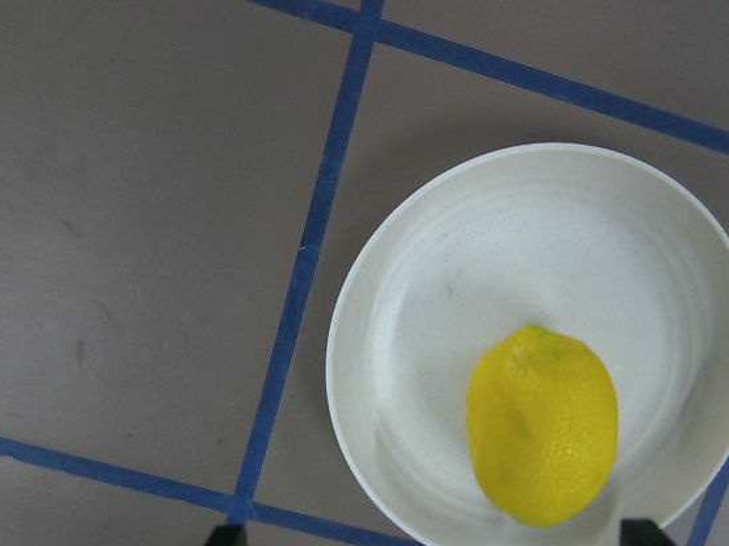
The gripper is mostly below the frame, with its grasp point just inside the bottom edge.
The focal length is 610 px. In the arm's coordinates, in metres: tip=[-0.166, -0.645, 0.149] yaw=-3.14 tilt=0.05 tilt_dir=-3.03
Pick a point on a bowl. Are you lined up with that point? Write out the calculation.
Bowl: at (575, 240)
Going straight down, the gripper lands at: (394, 404)
Offset right in the picture ≈ 0.088 m
Offset up in the picture ≈ 0.079 m
Picture right, in the arm's axes = (cos(yaw), sin(yaw)) = (cos(-3.14), sin(-3.14)) = (-1.000, -0.002)
Picture up, in the arm's axes = (-sin(yaw), cos(yaw)) = (0.002, -1.000)
Move = offset right × picture right + offset up × picture up = 0.088 × (-1.000, -0.002) + 0.079 × (0.002, -1.000) = (-0.088, -0.079) m
Goal = tip + move = (-0.166, -0.645) + (-0.088, -0.079) = (-0.254, -0.724) m
Length of the move = √((-0.088)² + (-0.079)²) = 0.118 m
Lined up (within 0.02 m)? 0.118 ≥ 0.02, so no
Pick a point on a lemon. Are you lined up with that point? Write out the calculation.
Lemon: at (541, 397)
Going straight down, the gripper lands at: (394, 404)
Offset right in the picture ≈ 0.055 m
Offset up in the picture ≈ 0.016 m
Picture right, in the arm's axes = (cos(yaw), sin(yaw)) = (cos(-3.14), sin(-3.14)) = (-1.000, -0.002)
Picture up, in the arm's axes = (-sin(yaw), cos(yaw)) = (0.002, -1.000)
Move = offset right × picture right + offset up × picture up = 0.055 × (-1.000, -0.002) + 0.016 × (0.002, -1.000) = (-0.055, -0.016) m
Goal = tip + move = (-0.166, -0.645) + (-0.055, -0.016) = (-0.221, -0.661) m
Length of the move = √((-0.055)² + (-0.016)²) = 0.057 m
Lined up (within 0.02 m)? 0.057 ≥ 0.02, so no
